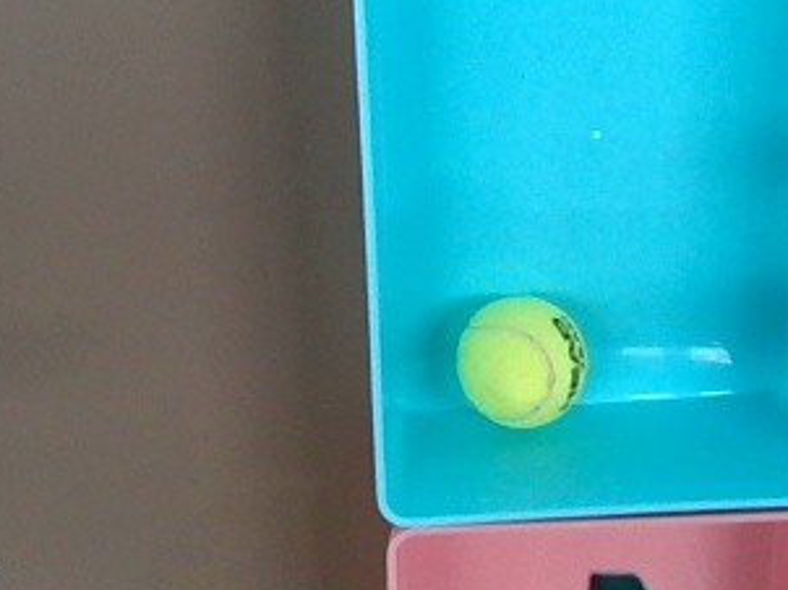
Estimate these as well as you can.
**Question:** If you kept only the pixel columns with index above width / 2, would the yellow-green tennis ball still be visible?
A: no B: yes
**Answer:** B: yes

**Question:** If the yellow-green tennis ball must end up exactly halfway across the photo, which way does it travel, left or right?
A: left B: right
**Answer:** A: left

